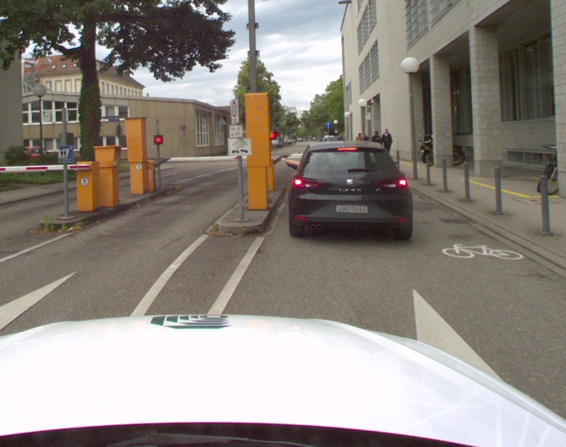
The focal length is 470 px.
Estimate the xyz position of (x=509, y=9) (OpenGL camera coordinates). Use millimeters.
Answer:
(6138, 5917, -13912)

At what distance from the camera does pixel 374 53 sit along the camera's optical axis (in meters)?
39.8

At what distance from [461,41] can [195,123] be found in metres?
26.2

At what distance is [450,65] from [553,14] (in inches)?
560

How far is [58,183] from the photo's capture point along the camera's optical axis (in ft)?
56.7

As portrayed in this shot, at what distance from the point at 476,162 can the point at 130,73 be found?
19.0m

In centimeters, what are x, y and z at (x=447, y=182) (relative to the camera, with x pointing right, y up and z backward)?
(462, 130, -1528)

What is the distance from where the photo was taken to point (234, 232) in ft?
24.9

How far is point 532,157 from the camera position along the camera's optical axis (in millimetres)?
21290

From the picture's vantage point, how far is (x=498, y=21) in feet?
50.1

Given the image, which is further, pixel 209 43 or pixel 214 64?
pixel 214 64

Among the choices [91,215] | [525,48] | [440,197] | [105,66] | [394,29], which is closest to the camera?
[91,215]

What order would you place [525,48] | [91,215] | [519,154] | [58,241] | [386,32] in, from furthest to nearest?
[386,32] → [519,154] → [525,48] → [91,215] → [58,241]

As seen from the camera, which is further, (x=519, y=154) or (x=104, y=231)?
(x=519, y=154)

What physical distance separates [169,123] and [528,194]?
30506 mm

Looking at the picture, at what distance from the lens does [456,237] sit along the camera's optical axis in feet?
25.5

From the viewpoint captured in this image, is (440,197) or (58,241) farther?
(440,197)

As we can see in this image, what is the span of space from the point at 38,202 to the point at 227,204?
5.68 m

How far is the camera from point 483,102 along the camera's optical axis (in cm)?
1598

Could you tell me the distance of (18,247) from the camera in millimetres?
6660

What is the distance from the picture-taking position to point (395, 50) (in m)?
29.8

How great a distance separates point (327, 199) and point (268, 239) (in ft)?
3.60

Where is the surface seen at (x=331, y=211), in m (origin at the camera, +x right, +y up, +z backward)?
(0.60, 0.19, -6.96)
